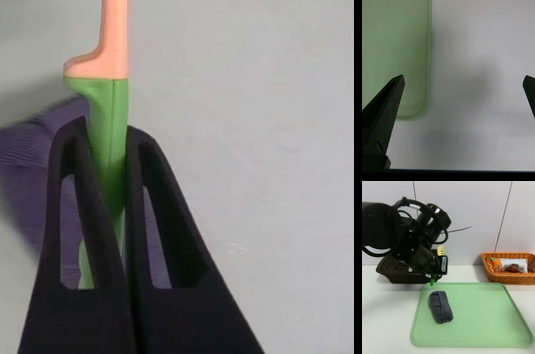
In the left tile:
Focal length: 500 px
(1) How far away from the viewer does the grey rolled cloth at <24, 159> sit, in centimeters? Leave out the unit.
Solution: 21.0
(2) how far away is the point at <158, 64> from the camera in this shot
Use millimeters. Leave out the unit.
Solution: 278
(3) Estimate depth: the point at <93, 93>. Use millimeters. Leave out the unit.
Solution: 113
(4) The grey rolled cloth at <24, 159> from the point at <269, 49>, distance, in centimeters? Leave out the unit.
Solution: 16.2
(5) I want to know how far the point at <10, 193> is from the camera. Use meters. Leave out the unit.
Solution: 0.218
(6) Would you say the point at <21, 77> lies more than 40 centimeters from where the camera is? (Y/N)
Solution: N
